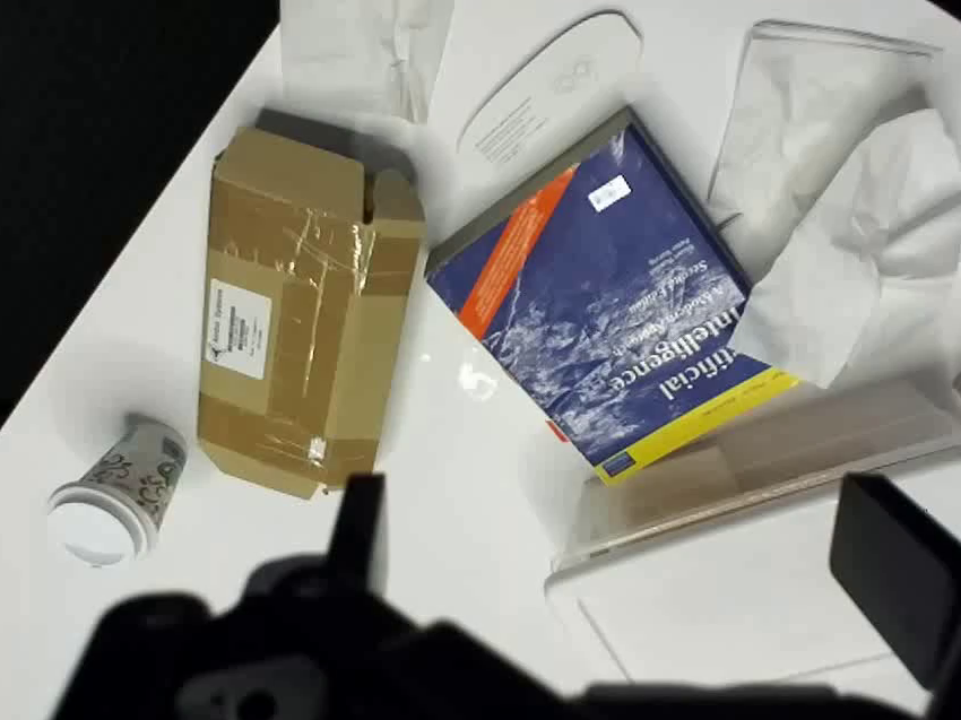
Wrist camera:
teleop here, will the paper cup fit between the pads at 20 centimeters open?
yes
will need to grip the blue textbook, how wide is it
17.9 centimeters
Need to know how long the paper cup is before moving on.
13.5 centimeters
How far from the paper cup at pixel [106, 506] is the white tissue at pixel [849, 292]?
58.7 centimeters
Need depth of the white tissue at pixel [849, 292] from the camera.
58.3 centimeters
